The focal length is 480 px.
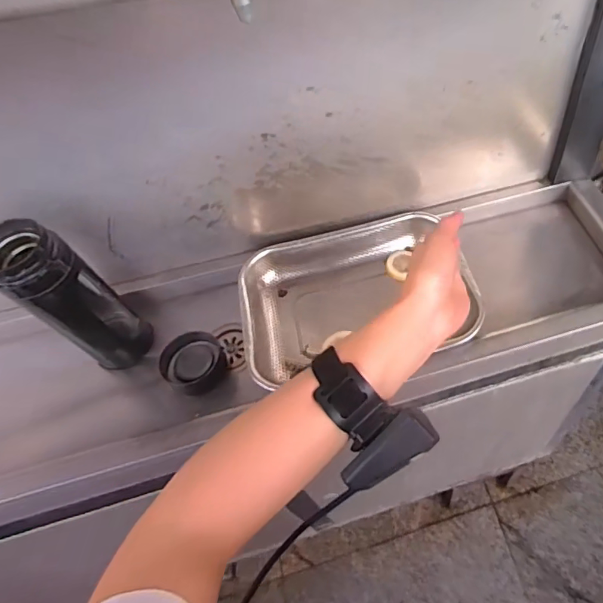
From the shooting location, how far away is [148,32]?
45.9cm

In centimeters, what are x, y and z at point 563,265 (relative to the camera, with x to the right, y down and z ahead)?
(42.4, -5.8, 70.2)

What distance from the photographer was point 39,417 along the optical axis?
78.3 centimetres

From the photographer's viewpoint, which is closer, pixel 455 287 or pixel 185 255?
pixel 455 287

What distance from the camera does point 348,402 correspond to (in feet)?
1.14

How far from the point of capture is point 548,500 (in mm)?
1277

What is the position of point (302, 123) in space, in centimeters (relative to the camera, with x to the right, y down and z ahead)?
(0.5, -20.4, 53.5)

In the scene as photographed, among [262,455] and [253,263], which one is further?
[253,263]

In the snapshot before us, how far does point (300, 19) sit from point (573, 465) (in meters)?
1.39

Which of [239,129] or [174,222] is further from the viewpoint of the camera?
[174,222]

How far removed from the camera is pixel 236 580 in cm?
143.5

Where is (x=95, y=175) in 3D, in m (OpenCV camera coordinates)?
(-0.211, -0.141, 0.564)

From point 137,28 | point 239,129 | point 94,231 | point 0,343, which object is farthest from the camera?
point 0,343

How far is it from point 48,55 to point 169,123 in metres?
0.11

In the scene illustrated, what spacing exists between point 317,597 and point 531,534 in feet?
1.92

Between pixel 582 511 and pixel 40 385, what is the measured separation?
1.33m

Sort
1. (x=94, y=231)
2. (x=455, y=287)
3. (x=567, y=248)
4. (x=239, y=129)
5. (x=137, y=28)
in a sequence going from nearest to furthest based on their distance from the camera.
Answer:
(x=455, y=287) < (x=137, y=28) < (x=239, y=129) < (x=94, y=231) < (x=567, y=248)

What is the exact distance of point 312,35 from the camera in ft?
1.51

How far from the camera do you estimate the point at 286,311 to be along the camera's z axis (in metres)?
0.69

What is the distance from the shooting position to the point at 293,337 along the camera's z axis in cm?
66.4

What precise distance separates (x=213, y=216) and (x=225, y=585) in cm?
114.6

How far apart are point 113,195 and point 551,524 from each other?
51.67 inches

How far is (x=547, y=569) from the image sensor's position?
47.77 inches
